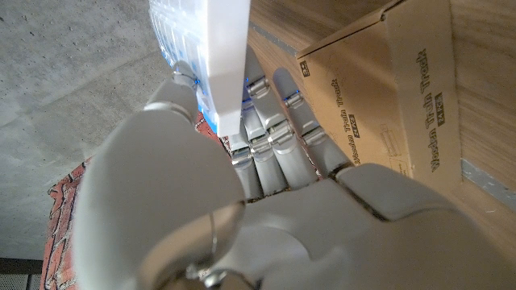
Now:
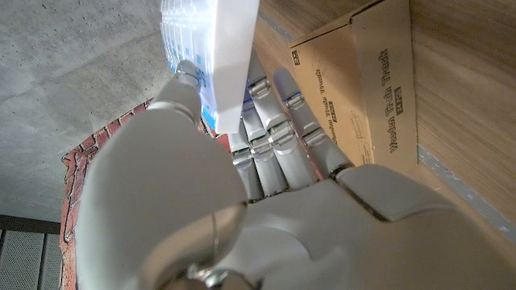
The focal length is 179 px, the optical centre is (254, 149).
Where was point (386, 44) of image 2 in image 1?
[425, 44]
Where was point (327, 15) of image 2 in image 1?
[337, 22]
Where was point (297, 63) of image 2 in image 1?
[306, 74]
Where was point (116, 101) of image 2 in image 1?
[109, 126]
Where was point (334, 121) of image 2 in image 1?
[357, 136]
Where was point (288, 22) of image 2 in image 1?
[289, 35]
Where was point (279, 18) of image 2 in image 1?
[279, 32]
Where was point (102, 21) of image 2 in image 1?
[94, 46]
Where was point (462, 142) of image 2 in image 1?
out of view
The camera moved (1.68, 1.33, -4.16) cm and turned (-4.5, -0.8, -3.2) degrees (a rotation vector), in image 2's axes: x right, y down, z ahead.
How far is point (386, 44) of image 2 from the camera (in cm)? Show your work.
Same point in image 1: (425, 44)
Lens distortion: small, but non-square pixels can throw off triangulation
Depth ≈ 19.1 cm
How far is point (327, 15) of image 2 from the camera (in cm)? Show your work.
Same point in image 1: (337, 22)
Lens distortion: small, but non-square pixels can throw off triangulation
Depth ≈ 28.7 cm
